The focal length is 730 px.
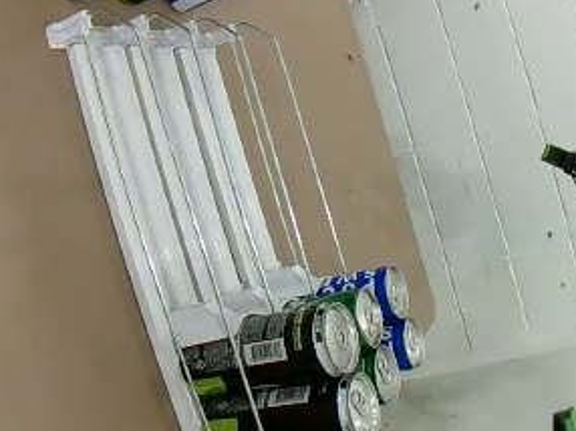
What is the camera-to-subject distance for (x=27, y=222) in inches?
18.99

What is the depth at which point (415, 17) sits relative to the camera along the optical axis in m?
2.046

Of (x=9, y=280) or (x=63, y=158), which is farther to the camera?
(x=63, y=158)

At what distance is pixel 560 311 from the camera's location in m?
2.026

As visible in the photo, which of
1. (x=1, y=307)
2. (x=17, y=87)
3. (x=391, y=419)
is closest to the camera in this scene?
(x=1, y=307)

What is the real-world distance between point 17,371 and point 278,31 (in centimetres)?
57.8

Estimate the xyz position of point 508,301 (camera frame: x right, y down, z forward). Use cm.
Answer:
(65.0, 25.6, 209.0)

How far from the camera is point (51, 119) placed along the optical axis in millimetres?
523

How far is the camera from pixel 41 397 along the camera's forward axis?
45.7 cm

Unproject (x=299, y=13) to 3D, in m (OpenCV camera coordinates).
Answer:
(0.011, -0.273, 0.963)

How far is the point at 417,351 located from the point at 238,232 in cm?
20.4

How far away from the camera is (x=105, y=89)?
579 mm

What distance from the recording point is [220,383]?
55.7 cm

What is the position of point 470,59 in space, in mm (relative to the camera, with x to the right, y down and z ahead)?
(513, -447, 2007)

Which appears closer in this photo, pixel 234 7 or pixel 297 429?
pixel 297 429

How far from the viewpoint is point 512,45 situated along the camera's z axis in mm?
1949

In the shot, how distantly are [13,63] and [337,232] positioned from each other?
1.675 feet

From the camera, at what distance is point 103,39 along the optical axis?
58.2cm

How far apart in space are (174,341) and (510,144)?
1.632m

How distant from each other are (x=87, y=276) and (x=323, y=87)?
54.0 centimetres

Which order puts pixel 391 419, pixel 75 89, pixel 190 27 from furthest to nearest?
1. pixel 391 419
2. pixel 190 27
3. pixel 75 89

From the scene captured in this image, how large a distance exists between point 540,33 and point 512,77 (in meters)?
0.150
